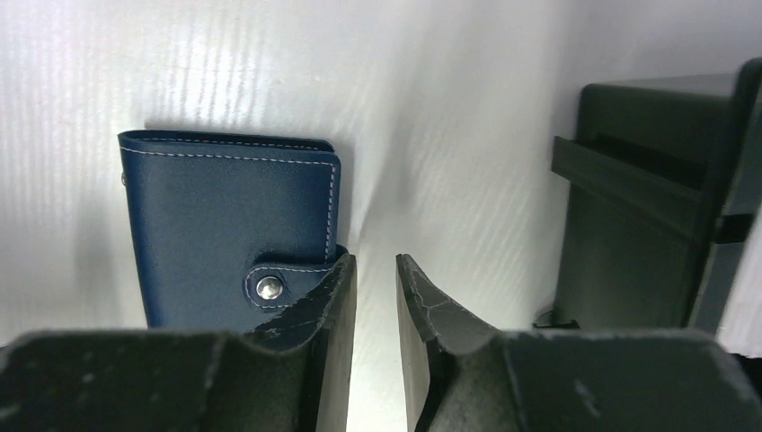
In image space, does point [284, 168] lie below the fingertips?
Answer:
No.
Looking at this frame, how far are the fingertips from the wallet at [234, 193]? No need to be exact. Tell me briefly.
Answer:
0.06 metres in a straight line.
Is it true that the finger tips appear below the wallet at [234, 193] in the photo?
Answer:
Yes.
